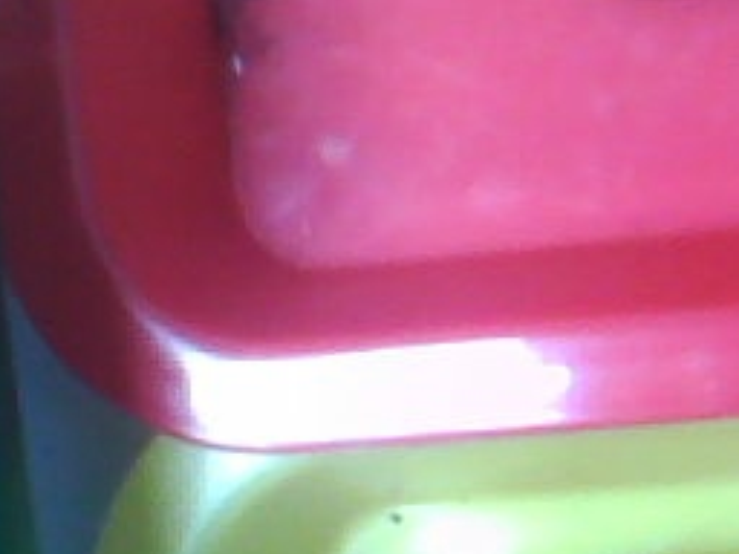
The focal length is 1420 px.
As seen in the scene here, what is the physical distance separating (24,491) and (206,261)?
0.05 m

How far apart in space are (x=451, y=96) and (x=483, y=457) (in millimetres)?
51

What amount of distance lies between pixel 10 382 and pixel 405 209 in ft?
0.22

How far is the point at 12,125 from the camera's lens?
183 mm

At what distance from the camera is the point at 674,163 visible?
19.5 cm

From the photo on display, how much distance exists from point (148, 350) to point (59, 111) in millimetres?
31

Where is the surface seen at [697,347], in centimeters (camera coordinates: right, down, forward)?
(3.9, 0.8, 16.5)

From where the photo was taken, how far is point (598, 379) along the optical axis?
0.17 meters

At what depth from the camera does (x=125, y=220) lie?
0.18 m

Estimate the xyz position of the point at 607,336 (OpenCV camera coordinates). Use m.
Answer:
(0.028, 0.007, 0.167)

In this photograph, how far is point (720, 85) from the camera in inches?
7.62

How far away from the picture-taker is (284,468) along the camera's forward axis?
0.18 meters

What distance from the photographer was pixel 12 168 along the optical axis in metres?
0.18

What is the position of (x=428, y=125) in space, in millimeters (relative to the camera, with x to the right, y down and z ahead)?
(8, -21, 203)

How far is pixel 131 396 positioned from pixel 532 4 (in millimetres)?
77

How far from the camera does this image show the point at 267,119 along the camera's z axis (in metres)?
0.21

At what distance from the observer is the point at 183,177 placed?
19.8 centimetres
